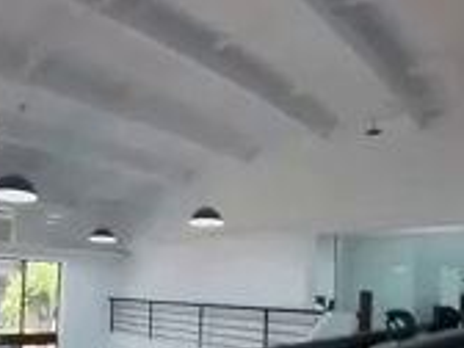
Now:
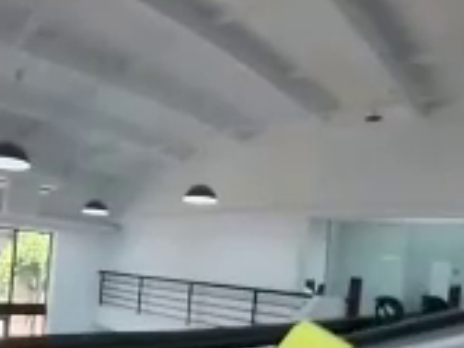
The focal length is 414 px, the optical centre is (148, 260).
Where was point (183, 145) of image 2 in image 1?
[186, 169]
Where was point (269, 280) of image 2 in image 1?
[279, 298]
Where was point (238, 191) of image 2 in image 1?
[243, 212]
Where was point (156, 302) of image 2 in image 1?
[166, 326]
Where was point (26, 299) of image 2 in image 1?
[37, 329]
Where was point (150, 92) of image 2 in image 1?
[151, 119]
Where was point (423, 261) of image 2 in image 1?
[433, 270]
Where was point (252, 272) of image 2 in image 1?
[262, 291]
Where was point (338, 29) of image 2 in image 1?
[332, 47]
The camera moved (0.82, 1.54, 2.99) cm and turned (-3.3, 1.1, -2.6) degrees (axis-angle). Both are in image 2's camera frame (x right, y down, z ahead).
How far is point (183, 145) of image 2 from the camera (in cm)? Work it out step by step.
Match in image 1: (186, 169)
Lens distortion: small
With the camera's turn undone = (186, 169) rotated by (3.3, -1.1, 2.6) degrees = (183, 146)
Parallax in y = 146 − 145 = 1 px, too small to triangulate
Depth by eye ≈ 701.0 cm
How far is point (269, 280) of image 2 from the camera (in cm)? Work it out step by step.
Match in image 1: (279, 298)
Lens distortion: small
With the camera's turn undone = (279, 298) rotated by (3.3, -1.1, 2.6) degrees = (269, 280)
Parallax in x = 269 − 269 = 0 px, too small to triangulate
Depth by eye ≈ 630.7 cm
